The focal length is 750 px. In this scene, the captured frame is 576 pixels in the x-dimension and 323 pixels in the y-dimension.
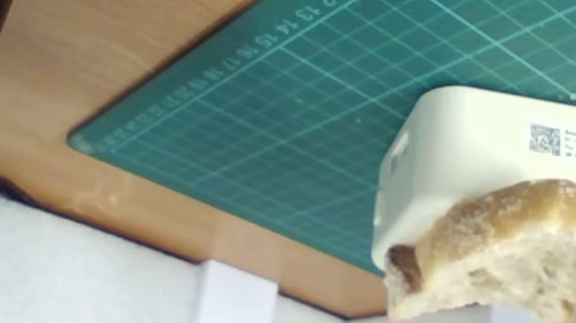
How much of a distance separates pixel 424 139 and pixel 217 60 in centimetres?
10.4

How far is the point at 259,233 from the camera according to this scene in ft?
1.864

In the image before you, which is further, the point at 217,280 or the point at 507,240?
the point at 217,280

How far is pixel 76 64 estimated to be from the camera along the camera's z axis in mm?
387

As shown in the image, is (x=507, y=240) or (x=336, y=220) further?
(x=336, y=220)

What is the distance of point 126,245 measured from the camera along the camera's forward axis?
61.8 cm

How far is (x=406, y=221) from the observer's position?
0.345 metres

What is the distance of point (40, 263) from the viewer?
57.0 cm

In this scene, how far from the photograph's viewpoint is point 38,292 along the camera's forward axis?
1.848 ft

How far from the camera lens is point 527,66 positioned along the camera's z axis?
0.322 metres

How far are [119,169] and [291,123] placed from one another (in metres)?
0.158

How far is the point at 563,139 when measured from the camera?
0.334m

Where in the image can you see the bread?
(506, 256)

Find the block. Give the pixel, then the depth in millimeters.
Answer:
(556, 145), 332 millimeters

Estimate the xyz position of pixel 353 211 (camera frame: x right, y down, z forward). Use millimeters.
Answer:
(43, 33, 495)

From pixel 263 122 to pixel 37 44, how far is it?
12.2 cm

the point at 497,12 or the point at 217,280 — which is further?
the point at 217,280

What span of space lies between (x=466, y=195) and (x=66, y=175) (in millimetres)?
311

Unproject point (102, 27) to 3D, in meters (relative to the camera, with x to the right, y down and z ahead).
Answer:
(-0.087, -0.063, 0.353)
